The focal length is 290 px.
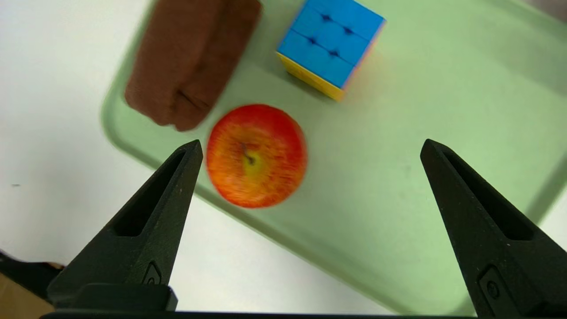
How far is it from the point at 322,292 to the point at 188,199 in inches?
8.00

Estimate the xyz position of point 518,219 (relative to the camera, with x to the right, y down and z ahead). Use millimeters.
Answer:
(64, 16, 78)

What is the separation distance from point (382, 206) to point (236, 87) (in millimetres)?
167

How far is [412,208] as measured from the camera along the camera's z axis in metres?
0.248

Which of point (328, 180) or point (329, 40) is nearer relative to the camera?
point (329, 40)

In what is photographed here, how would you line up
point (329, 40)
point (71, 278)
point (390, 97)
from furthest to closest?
point (390, 97)
point (329, 40)
point (71, 278)

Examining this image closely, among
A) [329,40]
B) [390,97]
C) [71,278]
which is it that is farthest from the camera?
[390,97]

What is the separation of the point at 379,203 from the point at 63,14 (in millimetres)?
348

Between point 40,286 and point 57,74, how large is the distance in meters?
0.221

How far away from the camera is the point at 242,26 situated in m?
0.220

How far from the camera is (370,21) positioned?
0.619 ft

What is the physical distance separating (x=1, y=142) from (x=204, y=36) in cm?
26.2

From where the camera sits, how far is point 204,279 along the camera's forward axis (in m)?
0.277

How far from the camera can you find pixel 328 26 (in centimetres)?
19.3

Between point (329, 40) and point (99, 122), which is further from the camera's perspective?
point (99, 122)

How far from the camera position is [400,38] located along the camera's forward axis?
0.241m

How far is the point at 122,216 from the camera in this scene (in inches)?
3.08

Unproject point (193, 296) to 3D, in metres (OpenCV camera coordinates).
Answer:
(-0.090, 0.132, 0.280)

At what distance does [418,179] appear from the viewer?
246 mm

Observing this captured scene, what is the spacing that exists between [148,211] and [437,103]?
0.780 feet

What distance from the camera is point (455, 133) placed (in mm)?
240

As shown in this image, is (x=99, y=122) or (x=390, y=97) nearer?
(x=390, y=97)

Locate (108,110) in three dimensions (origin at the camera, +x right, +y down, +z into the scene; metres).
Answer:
(-0.171, -0.049, 0.275)
